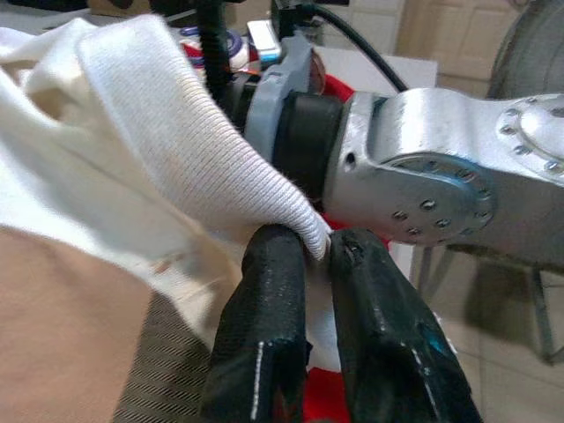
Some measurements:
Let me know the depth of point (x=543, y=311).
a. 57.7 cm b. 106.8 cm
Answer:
b
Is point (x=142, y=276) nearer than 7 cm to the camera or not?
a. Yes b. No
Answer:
b
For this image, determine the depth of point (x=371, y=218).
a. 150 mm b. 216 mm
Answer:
a
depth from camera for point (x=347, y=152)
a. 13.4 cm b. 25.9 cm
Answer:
a
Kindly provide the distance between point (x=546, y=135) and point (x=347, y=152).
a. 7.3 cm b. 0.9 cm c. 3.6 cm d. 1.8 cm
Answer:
a
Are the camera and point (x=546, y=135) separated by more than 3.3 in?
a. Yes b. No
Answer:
a
